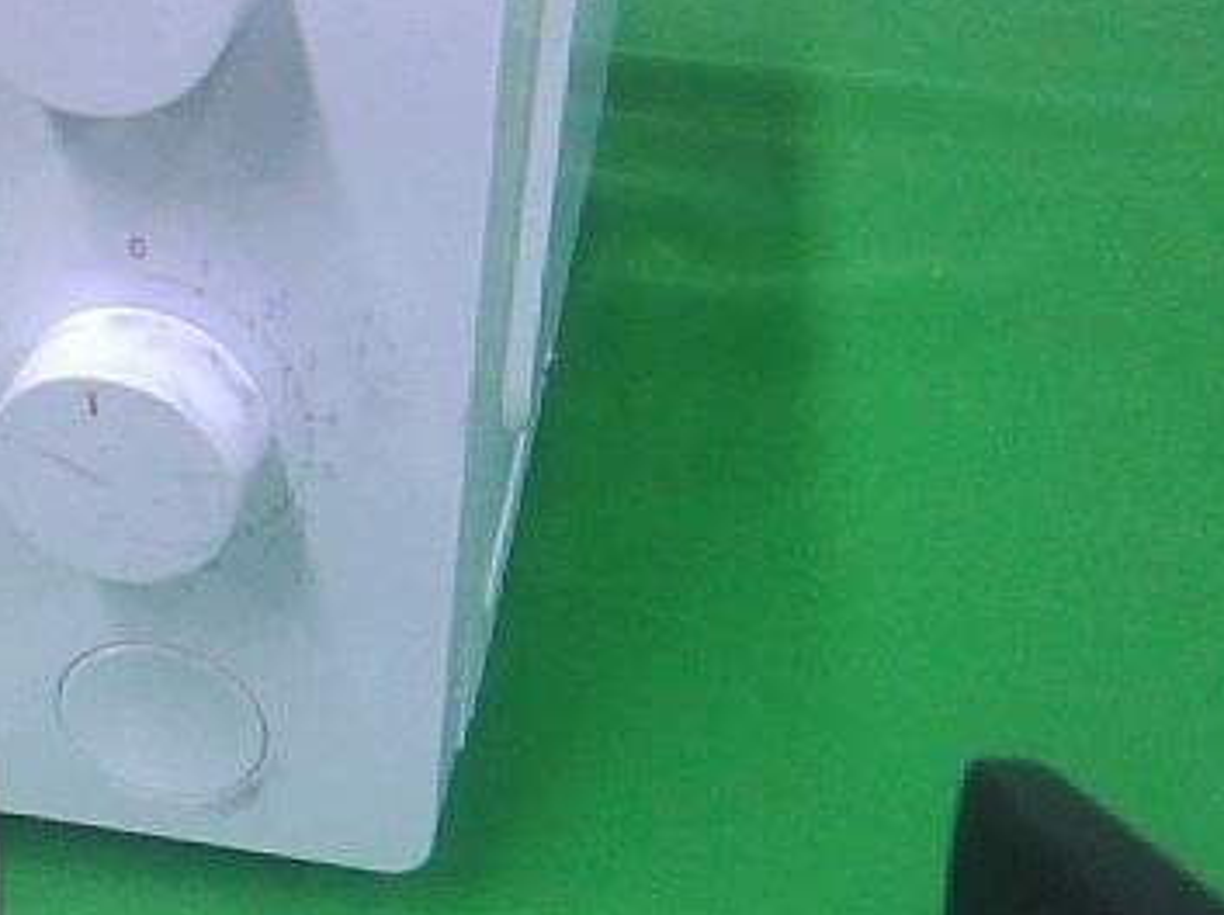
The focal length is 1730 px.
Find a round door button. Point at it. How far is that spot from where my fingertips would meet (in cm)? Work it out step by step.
Where the fingertips would meet: pixel (489, 866), depth ≈ 12.0 cm
Round door button: pixel (164, 715), depth ≈ 28.6 cm
Ahead = object depth - fingertip depth = 28.6 - 12.0 = 16.6 cm
Right of the fingertips ≈ -5.3 cm
Down from the fingertips ≈ 1.8 cm
Straight-line distance = √(ahead² + right² + down²) = √(16.6² + (-5.3)² + 1.8²) = 17.5 cm
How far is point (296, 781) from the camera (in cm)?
29.2
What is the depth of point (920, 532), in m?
0.421
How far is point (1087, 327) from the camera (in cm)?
50.8
